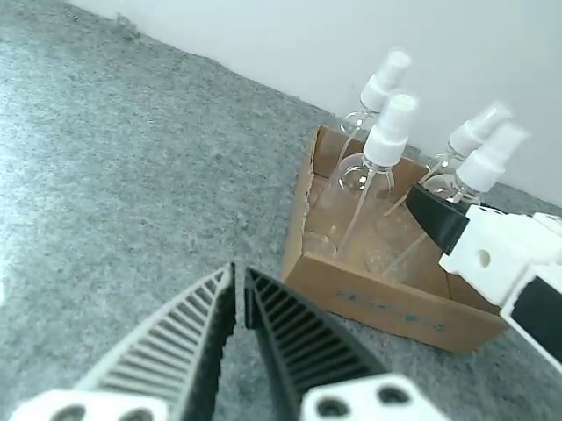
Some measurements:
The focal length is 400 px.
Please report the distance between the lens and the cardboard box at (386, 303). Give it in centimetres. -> 27.4
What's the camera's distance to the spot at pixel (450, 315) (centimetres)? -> 27.3
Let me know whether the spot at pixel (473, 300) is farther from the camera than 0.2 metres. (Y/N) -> Y
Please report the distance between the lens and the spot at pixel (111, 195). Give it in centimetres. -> 30.9
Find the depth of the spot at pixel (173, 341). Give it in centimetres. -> 9.5
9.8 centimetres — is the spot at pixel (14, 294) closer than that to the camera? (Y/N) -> N
